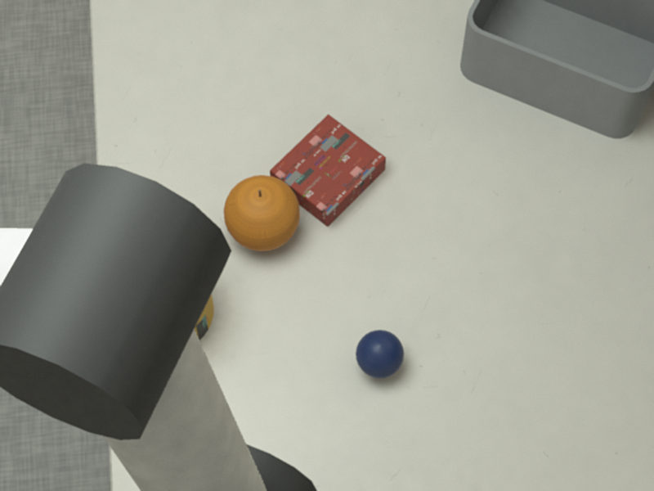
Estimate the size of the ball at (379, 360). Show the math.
True size ~ 4.1 cm
Edges: (379, 330), (379, 377)
Size in the image = 377 - 330 = 47 px
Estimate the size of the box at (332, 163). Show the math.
True size ~ 8.6 cm
Edges: (297, 199), (359, 137)
Size in the image = sqrt((359 - 297)**2 + (199 - 137)**2) = 88 px
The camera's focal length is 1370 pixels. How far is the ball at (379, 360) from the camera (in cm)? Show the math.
Depth = focal length * true size / size in the image = 1370 * 4.1 / 47 = 119.5 cm
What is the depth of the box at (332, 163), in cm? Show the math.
Depth = focal length * true size / size in the image = 1370 * 8.6 / 88 = 133.9 cm
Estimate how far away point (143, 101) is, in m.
1.356
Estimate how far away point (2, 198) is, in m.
2.172
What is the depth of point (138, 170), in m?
1.321
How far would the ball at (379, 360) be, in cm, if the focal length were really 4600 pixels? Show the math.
Depth = focal length * true size / size in the image = 4600 * 4.1 / 47 = 401.3 cm
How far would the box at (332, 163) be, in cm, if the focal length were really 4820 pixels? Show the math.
Depth = focal length * true size / size in the image = 4820 * 8.6 / 88 = 471.0 cm
